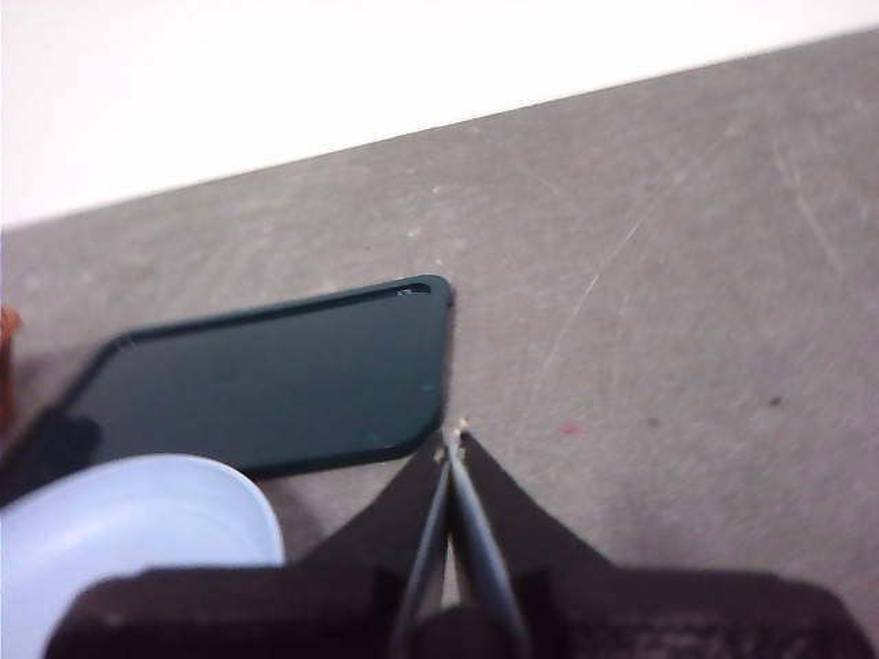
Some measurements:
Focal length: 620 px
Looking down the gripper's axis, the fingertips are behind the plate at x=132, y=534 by 5.4 inches.
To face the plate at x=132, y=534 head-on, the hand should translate 6.0 inches to the left and 5.0 inches down.
